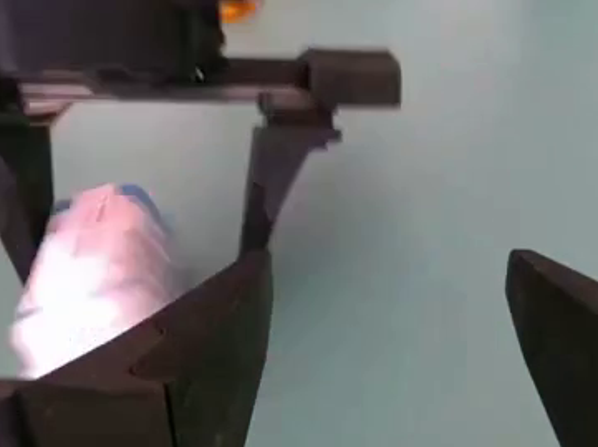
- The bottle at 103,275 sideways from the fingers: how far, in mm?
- About 84 millimetres left, I think.
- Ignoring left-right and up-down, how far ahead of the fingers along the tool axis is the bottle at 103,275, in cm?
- 5.1 centimetres ahead.
